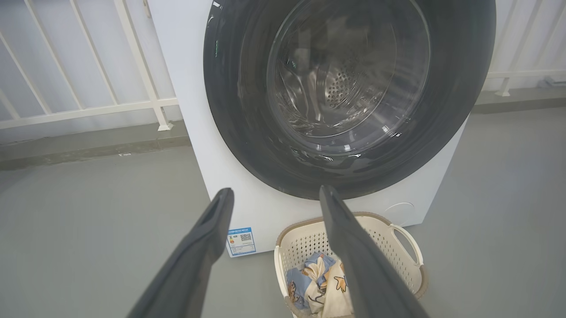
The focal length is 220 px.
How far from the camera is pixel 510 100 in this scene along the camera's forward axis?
4.368 feet

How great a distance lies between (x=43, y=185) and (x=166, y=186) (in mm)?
611

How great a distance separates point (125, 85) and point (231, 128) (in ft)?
3.210

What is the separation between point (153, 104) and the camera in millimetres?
1104

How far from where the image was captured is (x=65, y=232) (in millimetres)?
724

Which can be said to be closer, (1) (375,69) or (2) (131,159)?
(1) (375,69)

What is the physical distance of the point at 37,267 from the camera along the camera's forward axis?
2.007 feet

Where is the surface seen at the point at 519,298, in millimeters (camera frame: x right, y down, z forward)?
(557, 340, 473)

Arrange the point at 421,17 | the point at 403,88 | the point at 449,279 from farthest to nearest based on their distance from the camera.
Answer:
1. the point at 449,279
2. the point at 403,88
3. the point at 421,17

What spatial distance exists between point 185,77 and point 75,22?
979 millimetres

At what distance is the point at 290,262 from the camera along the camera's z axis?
567 millimetres

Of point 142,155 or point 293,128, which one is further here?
point 142,155

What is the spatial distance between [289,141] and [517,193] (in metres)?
0.917

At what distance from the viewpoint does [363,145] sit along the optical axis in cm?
49.4

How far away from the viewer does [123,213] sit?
0.797 meters

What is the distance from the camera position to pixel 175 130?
46.89 inches

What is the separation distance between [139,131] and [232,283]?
101.2 cm

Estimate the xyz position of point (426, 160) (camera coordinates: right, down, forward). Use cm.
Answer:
(31.0, 1.6, 46.8)

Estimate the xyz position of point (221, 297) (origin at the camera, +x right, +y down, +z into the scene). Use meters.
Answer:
(-0.146, 0.352, 0.533)

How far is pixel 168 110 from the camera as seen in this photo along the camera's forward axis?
45.35 inches

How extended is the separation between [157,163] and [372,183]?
1.008 meters

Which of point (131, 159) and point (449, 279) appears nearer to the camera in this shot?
point (449, 279)

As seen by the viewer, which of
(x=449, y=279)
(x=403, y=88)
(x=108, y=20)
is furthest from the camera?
(x=108, y=20)
